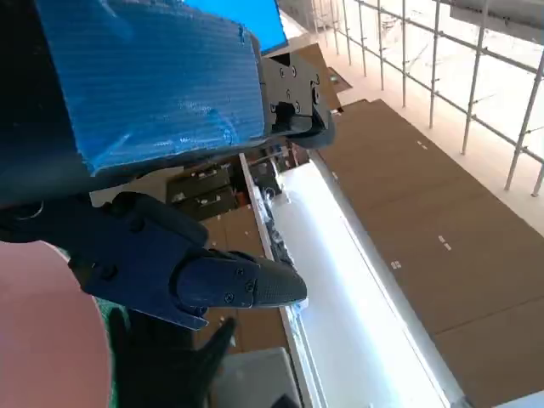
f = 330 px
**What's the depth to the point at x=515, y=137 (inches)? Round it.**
Relative to the camera, the point at x=515, y=137 sits at a depth of 107 inches.

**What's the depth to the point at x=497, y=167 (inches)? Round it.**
Relative to the camera, the point at x=497, y=167 sits at a depth of 105 inches.

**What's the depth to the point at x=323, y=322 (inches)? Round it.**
Relative to the camera, the point at x=323, y=322 sits at a depth of 88 inches.

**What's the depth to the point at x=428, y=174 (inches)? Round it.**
Relative to the camera, the point at x=428, y=174 sits at a depth of 99 inches.

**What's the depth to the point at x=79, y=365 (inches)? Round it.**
Relative to the camera, the point at x=79, y=365 sits at a depth of 12 inches.

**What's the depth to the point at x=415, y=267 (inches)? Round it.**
Relative to the camera, the point at x=415, y=267 sits at a depth of 80 inches.

